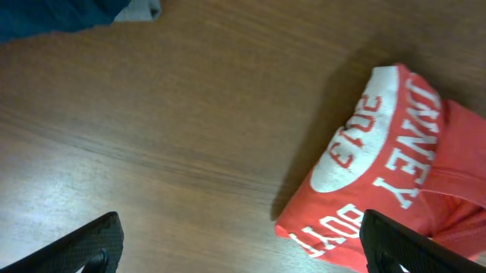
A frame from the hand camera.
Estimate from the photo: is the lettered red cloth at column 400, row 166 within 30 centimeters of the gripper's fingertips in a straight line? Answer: yes
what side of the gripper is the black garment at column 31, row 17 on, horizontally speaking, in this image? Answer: left
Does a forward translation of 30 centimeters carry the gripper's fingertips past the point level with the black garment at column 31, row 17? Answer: yes
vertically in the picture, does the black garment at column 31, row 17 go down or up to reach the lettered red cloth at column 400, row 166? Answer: down
